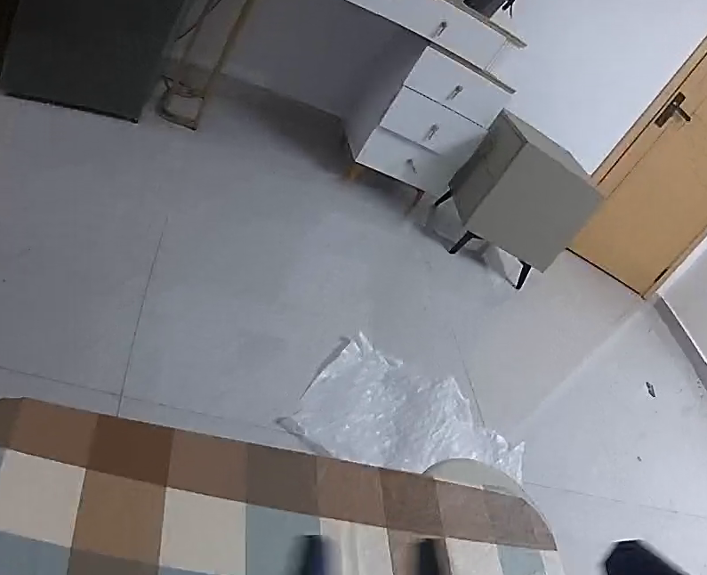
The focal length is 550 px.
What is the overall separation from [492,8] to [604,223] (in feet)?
4.391

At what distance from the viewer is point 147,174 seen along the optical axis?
1.350 metres

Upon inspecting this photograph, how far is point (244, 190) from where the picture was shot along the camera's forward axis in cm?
150.2

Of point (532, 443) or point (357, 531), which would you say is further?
point (532, 443)

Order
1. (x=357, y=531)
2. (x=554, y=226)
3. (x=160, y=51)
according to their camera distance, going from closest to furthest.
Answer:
(x=357, y=531) < (x=160, y=51) < (x=554, y=226)

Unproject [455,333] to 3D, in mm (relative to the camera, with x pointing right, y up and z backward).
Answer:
(275, -120, -1466)

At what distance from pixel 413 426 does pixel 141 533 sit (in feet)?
2.527

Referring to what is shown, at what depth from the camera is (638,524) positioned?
122.8cm

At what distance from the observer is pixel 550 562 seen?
0.485 m

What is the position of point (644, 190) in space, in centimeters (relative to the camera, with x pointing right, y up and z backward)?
(145.5, 57.2, -251.2)

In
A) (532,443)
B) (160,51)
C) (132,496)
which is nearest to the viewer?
(132,496)

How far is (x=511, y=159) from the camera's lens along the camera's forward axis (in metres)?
1.646

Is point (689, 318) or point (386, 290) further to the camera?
point (689, 318)

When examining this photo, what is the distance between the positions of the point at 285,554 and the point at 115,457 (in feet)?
0.481

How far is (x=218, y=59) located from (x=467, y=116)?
90.0cm

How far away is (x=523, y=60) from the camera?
2.034 metres

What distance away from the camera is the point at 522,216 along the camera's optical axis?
1741 millimetres

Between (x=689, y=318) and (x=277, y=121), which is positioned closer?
(x=277, y=121)

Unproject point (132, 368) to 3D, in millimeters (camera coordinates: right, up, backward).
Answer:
(-372, -122, -869)

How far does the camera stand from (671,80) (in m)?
2.115

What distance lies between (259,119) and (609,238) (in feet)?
6.103

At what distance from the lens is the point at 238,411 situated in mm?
907

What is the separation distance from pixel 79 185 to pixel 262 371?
0.660 m
